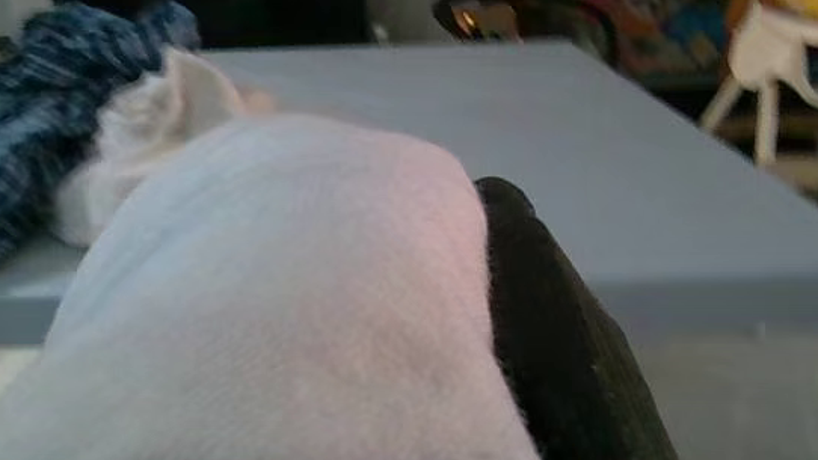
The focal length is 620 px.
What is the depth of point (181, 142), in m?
0.463
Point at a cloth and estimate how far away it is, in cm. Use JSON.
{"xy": [156, 115], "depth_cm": 47.2}
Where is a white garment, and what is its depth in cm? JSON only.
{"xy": [273, 323], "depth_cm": 7.7}
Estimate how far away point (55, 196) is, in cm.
44.3
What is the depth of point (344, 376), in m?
0.072
